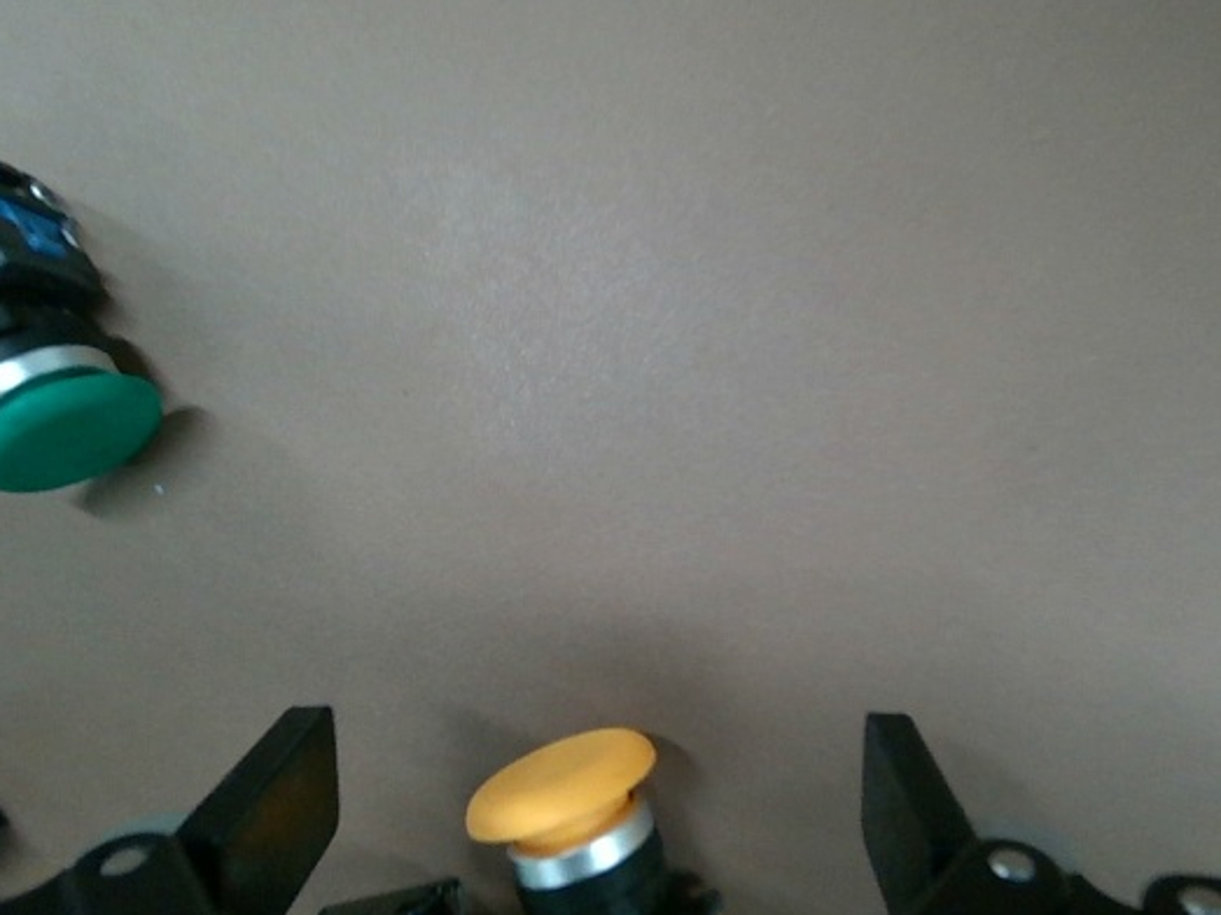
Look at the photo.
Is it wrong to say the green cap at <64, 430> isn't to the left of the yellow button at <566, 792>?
Yes
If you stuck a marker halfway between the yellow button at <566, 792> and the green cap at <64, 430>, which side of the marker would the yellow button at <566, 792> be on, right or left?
Right
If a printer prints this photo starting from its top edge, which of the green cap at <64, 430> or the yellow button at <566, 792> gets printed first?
The green cap
